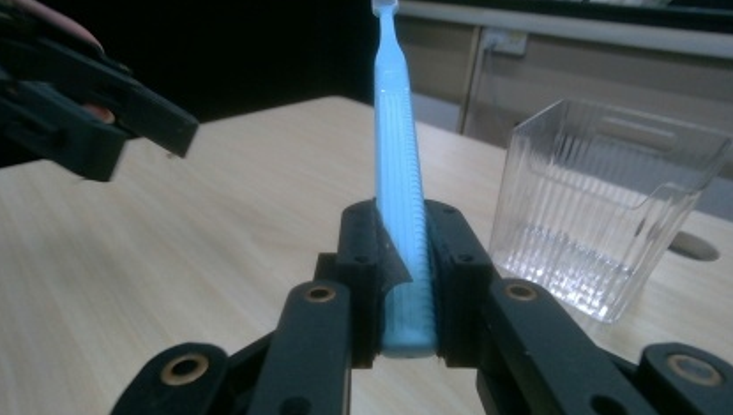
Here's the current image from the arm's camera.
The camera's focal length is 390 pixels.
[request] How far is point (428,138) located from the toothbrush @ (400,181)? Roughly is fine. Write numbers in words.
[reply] Four hundred sixty-two millimetres
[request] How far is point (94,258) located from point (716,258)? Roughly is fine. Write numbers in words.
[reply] Five hundred eight millimetres
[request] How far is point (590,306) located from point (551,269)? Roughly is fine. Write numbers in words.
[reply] Thirty-three millimetres
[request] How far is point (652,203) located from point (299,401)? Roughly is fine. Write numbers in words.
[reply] Two hundred thirty-six millimetres
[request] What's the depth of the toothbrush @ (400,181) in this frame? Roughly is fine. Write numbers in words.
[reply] Ninety millimetres
